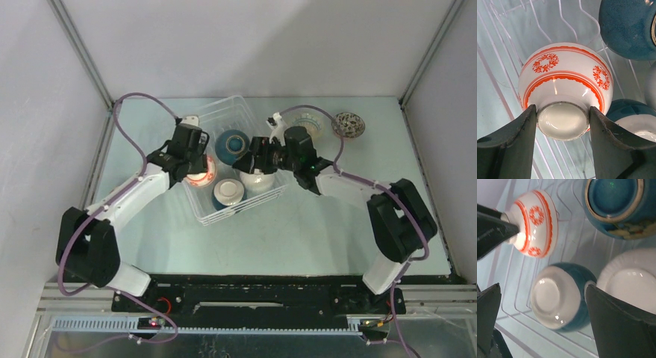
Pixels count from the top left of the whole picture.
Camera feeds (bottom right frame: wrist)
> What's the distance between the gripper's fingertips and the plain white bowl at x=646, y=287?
~9.7 cm
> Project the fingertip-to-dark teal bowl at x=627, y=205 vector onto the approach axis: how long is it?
~6.5 cm
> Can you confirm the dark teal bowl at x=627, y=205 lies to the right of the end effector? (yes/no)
Yes
